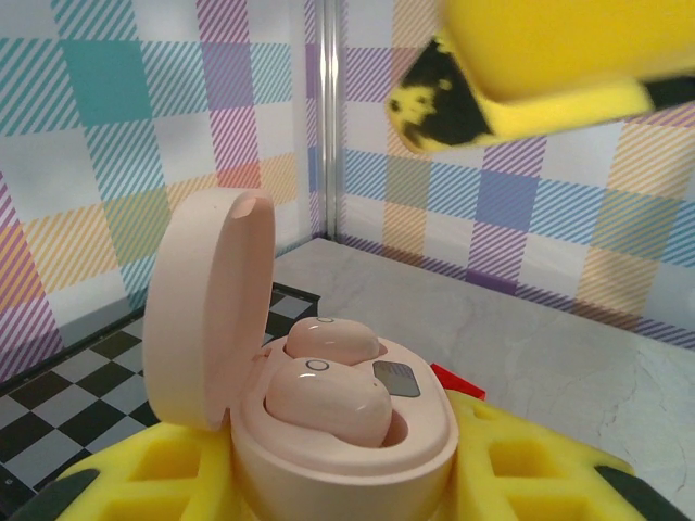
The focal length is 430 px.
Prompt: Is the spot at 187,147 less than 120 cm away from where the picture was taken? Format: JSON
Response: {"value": true}

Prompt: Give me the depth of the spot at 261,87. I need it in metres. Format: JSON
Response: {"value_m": 0.672}

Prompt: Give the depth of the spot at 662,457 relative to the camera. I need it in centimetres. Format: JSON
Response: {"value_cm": 38.4}

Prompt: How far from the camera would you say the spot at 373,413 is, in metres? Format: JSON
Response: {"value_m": 0.063}

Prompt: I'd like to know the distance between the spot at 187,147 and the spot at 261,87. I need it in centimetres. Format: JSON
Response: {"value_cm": 16.6}

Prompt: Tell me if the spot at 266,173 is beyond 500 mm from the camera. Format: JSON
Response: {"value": true}

